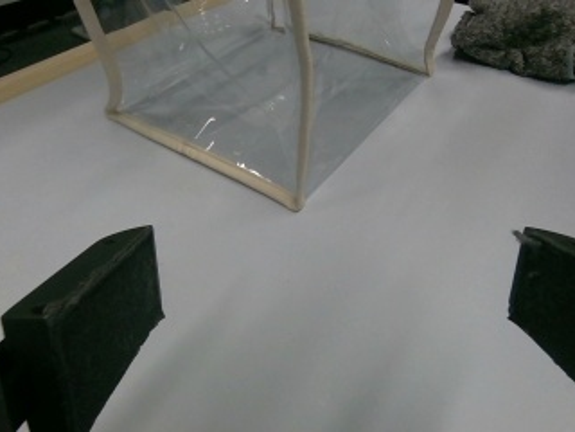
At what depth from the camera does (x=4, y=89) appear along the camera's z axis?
0.370 metres

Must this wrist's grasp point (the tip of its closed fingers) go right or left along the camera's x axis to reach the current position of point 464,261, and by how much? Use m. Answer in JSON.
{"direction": "right", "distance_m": 0.099}

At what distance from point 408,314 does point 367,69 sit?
11.13 inches

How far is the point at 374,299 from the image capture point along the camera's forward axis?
0.744 ft

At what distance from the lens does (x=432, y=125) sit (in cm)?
34.4

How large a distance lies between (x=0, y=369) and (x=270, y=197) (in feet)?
0.748

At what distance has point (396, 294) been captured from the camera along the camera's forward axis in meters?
0.229

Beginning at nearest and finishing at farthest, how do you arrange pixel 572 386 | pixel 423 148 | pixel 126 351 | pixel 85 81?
pixel 126 351
pixel 572 386
pixel 423 148
pixel 85 81

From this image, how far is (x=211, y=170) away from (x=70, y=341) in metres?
0.248

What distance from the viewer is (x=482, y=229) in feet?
0.863

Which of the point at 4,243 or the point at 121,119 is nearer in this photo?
the point at 4,243

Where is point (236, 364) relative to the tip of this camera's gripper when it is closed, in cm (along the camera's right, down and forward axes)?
(-4.0, 7.0, 9.0)

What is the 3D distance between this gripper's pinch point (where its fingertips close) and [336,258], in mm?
137

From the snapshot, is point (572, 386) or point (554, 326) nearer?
point (554, 326)

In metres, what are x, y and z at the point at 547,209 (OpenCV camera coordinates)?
(0.188, -0.005, 0.275)

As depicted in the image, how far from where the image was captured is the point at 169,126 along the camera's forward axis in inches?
13.29

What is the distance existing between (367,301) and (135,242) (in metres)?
0.171

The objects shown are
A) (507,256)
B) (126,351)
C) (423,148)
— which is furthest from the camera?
(423,148)

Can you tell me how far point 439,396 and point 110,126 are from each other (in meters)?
0.318

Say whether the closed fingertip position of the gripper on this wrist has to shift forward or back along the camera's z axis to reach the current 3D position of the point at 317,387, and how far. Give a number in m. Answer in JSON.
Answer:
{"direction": "forward", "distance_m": 0.081}

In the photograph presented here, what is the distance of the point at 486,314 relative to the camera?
0.722ft

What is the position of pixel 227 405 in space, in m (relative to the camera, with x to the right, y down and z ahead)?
(-0.029, 0.091, 0.188)

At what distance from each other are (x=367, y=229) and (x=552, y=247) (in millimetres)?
177

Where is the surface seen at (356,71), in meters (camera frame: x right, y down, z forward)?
(0.073, -0.151, 0.404)

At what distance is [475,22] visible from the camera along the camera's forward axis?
41.2 cm

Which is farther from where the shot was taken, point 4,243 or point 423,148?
point 423,148

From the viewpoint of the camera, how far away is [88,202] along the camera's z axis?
27.9 cm
